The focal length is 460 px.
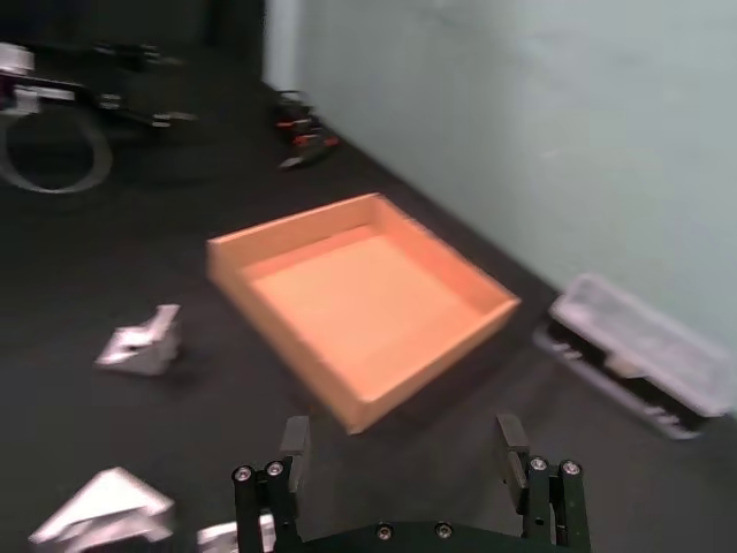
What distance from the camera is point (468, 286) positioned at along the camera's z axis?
1.513 feet

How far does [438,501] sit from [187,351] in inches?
8.40

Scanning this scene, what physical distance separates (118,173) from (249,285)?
0.254 meters

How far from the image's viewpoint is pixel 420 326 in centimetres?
43.0

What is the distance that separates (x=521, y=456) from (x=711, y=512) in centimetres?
33.7

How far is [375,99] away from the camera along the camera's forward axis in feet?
3.294

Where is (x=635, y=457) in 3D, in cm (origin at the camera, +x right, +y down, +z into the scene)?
(22.5, 15.2, 37.9)

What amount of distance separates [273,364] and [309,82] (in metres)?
0.975

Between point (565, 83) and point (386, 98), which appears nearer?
point (565, 83)

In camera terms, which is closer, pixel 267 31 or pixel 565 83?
pixel 565 83

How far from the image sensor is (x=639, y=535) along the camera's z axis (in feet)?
1.076

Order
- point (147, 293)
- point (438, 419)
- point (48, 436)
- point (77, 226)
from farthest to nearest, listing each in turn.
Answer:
point (77, 226)
point (147, 293)
point (438, 419)
point (48, 436)

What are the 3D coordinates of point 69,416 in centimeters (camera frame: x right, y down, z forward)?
(-19.1, 8.9, 28.9)

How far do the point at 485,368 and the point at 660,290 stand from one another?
1.502 ft

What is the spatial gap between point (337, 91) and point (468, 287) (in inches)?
31.18

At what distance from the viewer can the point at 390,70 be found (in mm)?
949

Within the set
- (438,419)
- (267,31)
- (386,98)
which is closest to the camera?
(438,419)

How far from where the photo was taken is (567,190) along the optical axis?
75.8 centimetres

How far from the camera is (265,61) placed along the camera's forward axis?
110.2cm

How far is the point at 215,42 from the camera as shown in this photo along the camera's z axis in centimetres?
97.8

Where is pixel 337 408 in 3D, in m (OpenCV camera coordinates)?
(-0.022, 0.096, 0.333)

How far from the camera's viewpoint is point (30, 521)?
0.796ft

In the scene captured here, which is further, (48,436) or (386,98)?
(386,98)
